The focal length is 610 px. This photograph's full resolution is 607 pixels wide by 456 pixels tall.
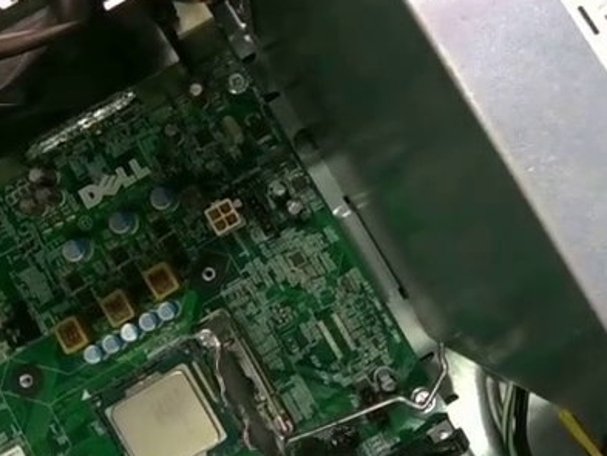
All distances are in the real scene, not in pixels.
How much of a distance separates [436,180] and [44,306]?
16.1 centimetres

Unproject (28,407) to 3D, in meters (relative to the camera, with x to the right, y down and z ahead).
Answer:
(-0.098, 0.064, 0.216)

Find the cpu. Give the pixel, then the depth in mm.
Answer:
(162, 422), 212 mm

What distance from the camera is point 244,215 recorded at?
222mm

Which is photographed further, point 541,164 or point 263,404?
point 263,404

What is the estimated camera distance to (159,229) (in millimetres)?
221

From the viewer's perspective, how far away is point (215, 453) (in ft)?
0.70

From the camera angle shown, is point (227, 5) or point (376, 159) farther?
point (227, 5)

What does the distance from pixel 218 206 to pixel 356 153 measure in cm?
5.9

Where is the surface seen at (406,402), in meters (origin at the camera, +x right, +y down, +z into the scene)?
(0.037, 0.062, 0.220)

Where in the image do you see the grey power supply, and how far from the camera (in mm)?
(567,141), 83 mm

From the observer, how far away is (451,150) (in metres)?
0.10

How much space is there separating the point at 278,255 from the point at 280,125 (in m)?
0.05

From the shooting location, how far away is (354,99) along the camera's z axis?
0.14 m

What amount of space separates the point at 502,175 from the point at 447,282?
7.2 cm

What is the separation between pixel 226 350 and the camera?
217 millimetres

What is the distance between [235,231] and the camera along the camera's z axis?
8.75 inches

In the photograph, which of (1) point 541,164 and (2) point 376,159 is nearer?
(1) point 541,164

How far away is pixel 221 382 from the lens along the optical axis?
0.22 m
